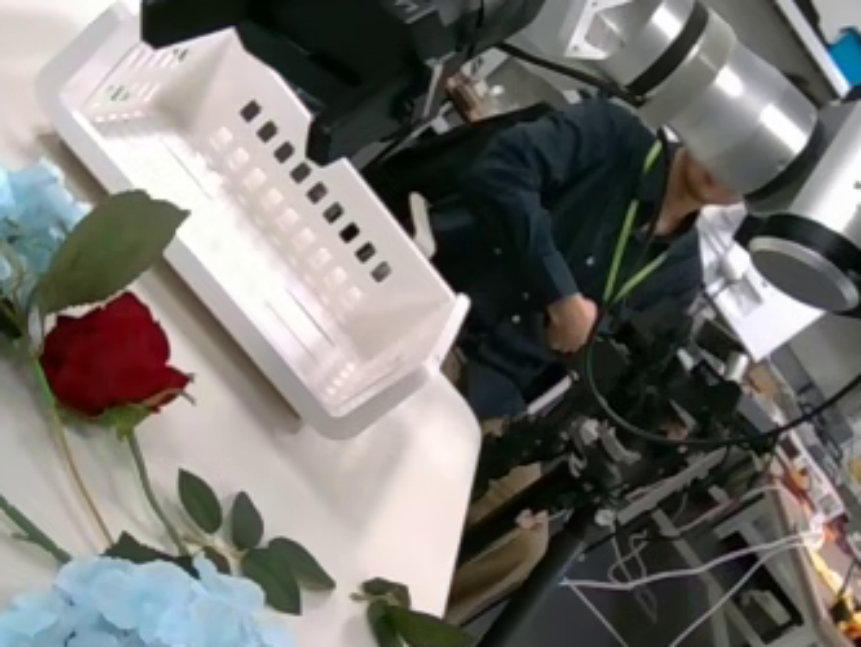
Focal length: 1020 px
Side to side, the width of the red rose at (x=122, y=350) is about 3 inches.
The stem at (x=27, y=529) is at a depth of 20 inches.
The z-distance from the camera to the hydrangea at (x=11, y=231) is 22 inches.
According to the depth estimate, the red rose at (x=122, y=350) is 23 inches from the camera.
